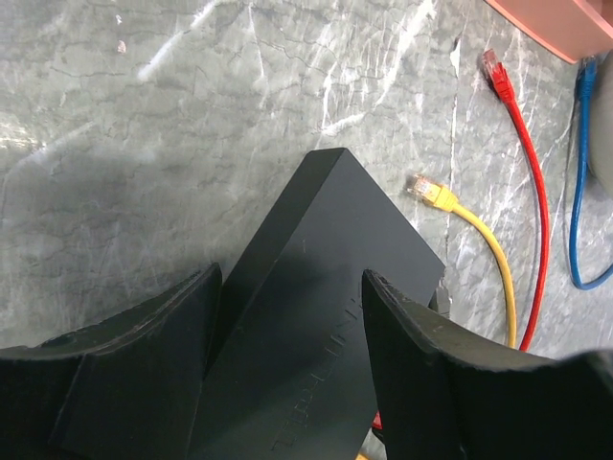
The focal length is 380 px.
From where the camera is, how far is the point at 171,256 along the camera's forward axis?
142 mm

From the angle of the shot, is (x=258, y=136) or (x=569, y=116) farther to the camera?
(x=569, y=116)

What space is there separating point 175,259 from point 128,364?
72 mm

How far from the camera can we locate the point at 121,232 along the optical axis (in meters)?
0.131

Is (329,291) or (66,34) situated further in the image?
(329,291)

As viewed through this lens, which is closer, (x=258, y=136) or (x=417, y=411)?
(x=417, y=411)

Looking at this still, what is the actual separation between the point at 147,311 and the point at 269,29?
125mm

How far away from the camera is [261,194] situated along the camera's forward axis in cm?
16.3

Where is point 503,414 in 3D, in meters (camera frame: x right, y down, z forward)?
(0.027, 0.025, 0.051)

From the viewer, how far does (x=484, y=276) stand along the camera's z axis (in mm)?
286

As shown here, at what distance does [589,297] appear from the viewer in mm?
443

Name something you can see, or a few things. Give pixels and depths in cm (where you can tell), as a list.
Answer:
- switch (326,287): 15.6 cm
- blue cable (580,172)

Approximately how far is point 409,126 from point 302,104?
0.077 meters

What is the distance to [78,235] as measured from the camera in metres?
0.123

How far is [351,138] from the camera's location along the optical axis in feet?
0.628

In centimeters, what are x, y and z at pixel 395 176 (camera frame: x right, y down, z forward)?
(5.1, -3.2, 21.3)

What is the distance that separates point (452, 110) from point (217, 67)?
0.161 metres

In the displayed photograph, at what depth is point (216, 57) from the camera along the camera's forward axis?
0.145m
